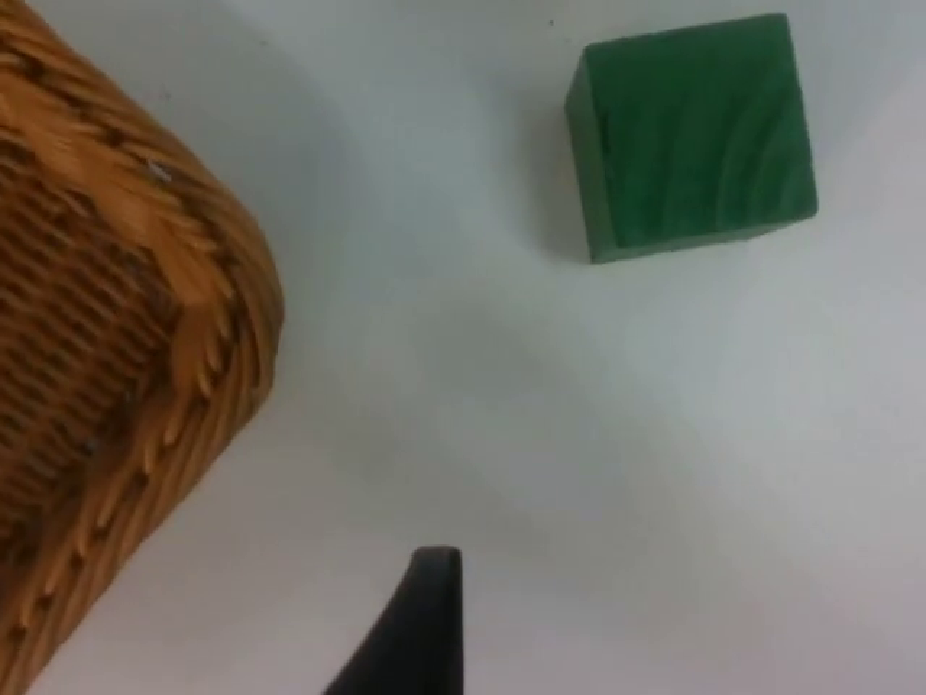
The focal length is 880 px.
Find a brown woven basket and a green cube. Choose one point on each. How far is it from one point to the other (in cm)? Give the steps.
Brown woven basket: pixel (142, 304), depth: about 24.9 cm
Green cube: pixel (689, 122), depth: about 21.2 cm
Gap in the image plane: about 14.9 cm
Depth gap = 24.9 - 21.2 = 3.7 cm
Total distance = sqrt(gap in the image plane^2 + depth gap^2) = sqrt(14.9^2 + 3.7^2) = 15.4 cm
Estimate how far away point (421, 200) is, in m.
0.261
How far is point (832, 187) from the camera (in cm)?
25.9
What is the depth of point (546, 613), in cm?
26.3
